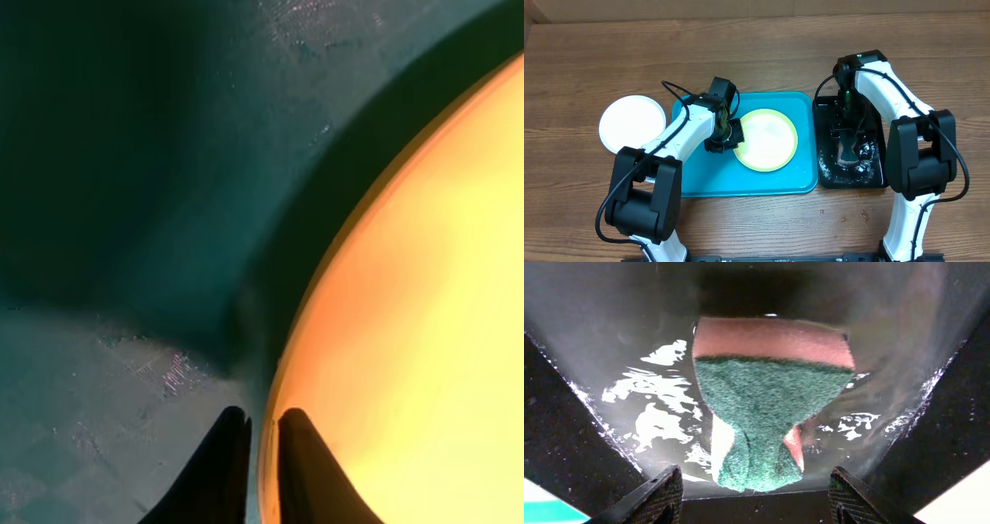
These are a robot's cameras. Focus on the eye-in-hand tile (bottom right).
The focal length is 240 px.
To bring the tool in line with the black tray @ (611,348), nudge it left.
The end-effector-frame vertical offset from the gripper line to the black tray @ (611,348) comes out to 4.8cm up.
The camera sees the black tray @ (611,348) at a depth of 9.4cm.
